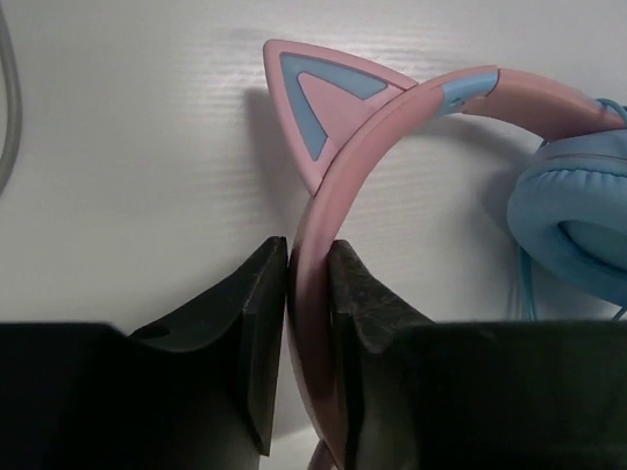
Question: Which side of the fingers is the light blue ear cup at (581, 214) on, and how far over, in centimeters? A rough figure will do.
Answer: Right by 9 centimeters

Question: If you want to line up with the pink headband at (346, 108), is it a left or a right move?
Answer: Right

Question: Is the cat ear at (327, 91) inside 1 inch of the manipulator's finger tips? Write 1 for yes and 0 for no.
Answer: 0

